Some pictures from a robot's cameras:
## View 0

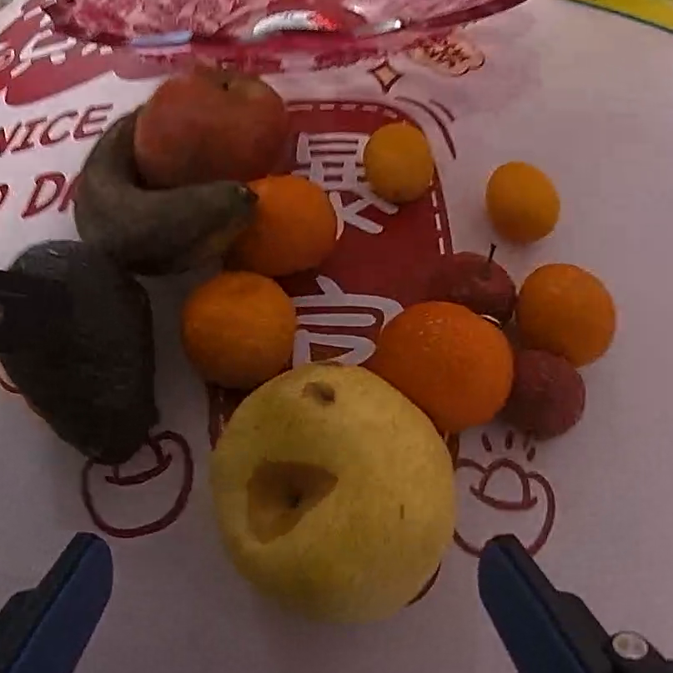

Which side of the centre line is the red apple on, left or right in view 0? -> Left
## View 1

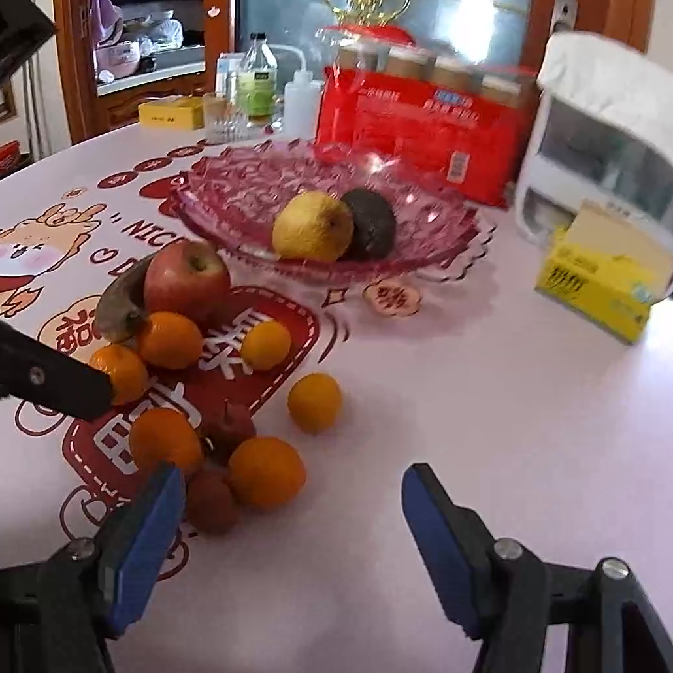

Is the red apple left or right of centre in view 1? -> Left
